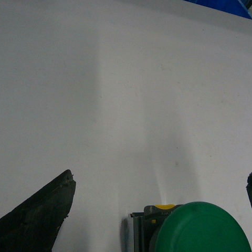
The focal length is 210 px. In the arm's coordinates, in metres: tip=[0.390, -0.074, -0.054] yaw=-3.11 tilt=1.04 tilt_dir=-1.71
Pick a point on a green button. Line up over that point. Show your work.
Green button: at (196, 231)
Where the gripper would land: (136, 194)
Error right in the picture ≈ 0.003 m
Error up in the picture ≈ -0.024 m
Picture right, in the arm's axes = (cos(yaw), sin(yaw)) = (cos(-3.11), sin(-3.11)) = (-1.000, -0.032)
Picture up, in the arm's axes = (-sin(yaw), cos(yaw)) = (0.032, -1.000)
Move = error right * picture right + error up * picture up = 0.003 * (-1.000, -0.032) + (-0.024) * (0.032, -1.000) = (-0.004, 0.024) m
Target = tip + move = (0.390, -0.074) + (-0.004, 0.024) = (0.386, -0.050) m
Distance to move = sqrt((-0.004)^2 + 0.024^2) = 0.024 m
Lined up before moving (within 0.02 m)? 0.024 >= 0.02, so no
